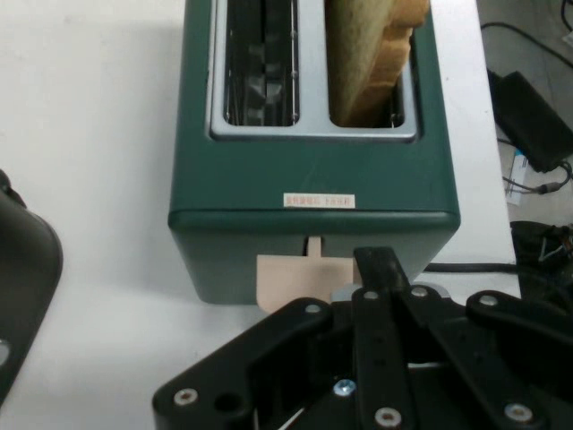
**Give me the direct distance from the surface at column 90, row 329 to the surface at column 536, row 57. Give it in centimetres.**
Somewhere around 115.3 centimeters.

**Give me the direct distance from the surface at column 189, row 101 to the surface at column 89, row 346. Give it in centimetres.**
Somewhere around 19.0 centimeters.

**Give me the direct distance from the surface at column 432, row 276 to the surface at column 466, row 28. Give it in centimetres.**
Somewhere around 23.6 centimeters.

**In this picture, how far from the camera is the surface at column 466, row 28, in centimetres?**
Its depth is about 47.2 centimeters.

